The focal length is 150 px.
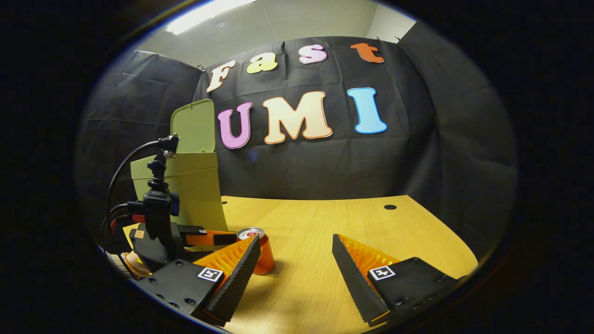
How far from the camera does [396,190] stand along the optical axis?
0.688 m

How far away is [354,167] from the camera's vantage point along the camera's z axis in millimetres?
727

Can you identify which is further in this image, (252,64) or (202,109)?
(252,64)

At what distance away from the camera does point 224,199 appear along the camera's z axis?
36.42 inches

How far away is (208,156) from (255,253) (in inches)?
11.11

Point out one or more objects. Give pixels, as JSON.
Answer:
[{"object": "can", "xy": [264, 255]}, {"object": "pale green bin", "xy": [195, 185]}]

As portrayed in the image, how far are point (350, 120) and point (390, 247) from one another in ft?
2.192

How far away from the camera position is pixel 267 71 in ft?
2.645

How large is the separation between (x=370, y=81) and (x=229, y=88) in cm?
101.2

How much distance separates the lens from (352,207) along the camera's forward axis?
2.112 ft

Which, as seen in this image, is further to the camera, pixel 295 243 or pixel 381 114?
pixel 381 114

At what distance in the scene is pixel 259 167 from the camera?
2.924 feet

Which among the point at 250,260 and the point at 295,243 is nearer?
the point at 250,260

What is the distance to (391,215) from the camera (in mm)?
492

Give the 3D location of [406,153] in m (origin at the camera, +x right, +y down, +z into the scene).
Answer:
(0.578, -0.109, 0.630)

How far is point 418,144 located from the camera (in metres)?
0.599

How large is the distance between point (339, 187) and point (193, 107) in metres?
0.789

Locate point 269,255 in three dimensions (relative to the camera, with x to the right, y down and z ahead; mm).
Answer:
(-61, 198, 255)
